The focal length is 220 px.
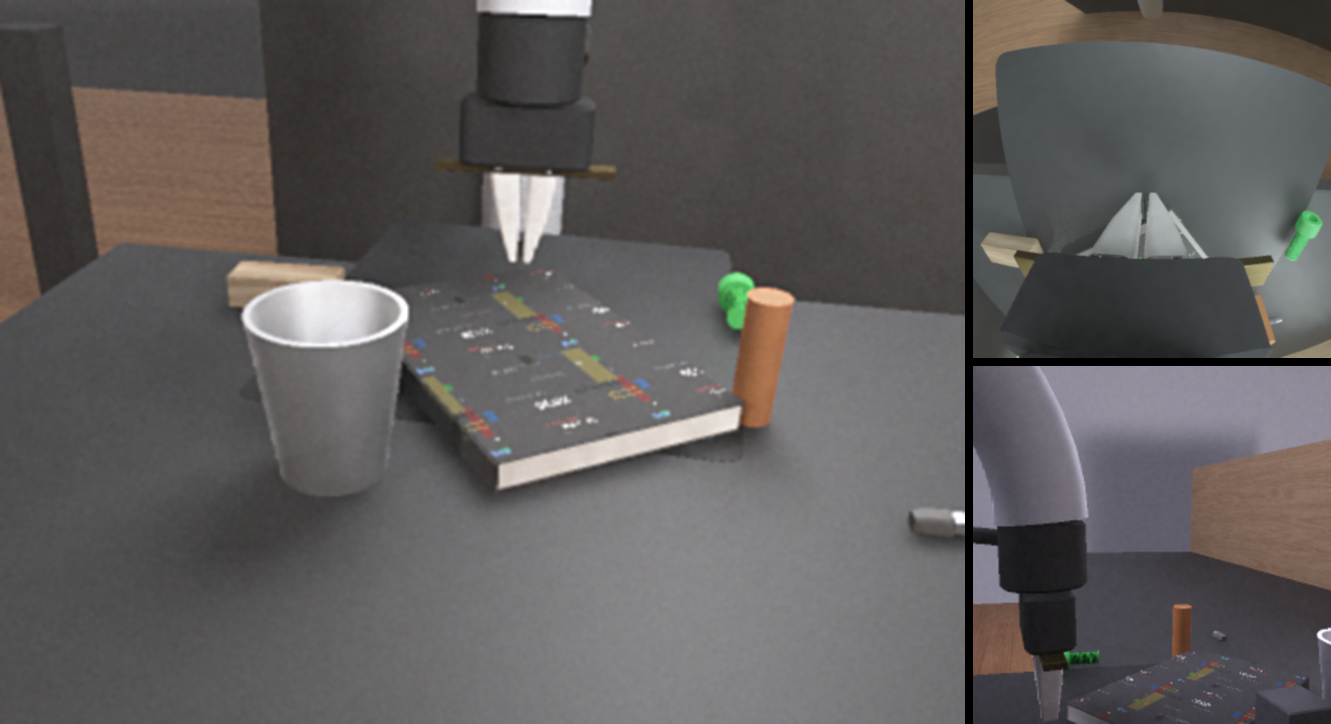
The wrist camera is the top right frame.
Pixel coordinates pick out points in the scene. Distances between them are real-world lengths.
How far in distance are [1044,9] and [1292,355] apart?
71.42 inches

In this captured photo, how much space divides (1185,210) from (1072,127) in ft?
0.358

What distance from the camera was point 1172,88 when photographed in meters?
0.131

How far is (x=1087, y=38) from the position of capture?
0.785m

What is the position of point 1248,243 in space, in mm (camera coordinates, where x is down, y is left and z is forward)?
(64, -95, 194)

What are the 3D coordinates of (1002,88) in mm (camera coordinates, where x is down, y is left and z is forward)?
(-69, 116, 130)

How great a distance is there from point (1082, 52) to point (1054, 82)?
2.9 centimetres

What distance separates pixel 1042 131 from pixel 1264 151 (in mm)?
168

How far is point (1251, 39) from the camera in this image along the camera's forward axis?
75.4cm

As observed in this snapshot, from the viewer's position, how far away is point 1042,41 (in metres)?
0.780

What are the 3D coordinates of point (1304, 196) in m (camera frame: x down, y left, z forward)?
(0.016, -0.142, 0.167)

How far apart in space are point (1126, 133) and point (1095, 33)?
900 mm

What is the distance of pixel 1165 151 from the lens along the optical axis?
15.2cm

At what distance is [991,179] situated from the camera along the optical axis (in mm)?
169

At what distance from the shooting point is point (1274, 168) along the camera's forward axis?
0.508 ft

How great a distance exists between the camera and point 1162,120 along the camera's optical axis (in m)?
0.141

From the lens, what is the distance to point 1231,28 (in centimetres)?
74.0
